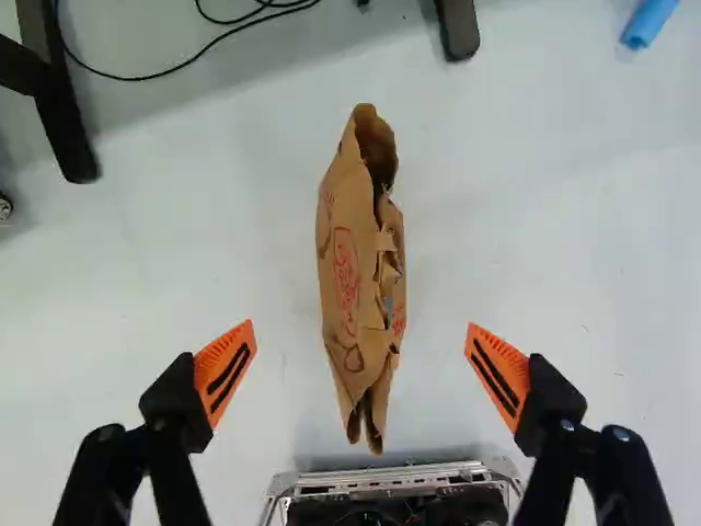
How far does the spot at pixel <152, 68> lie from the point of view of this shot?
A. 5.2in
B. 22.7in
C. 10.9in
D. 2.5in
B
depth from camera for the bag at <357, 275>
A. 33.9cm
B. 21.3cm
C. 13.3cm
A
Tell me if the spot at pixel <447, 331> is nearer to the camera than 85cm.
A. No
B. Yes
B
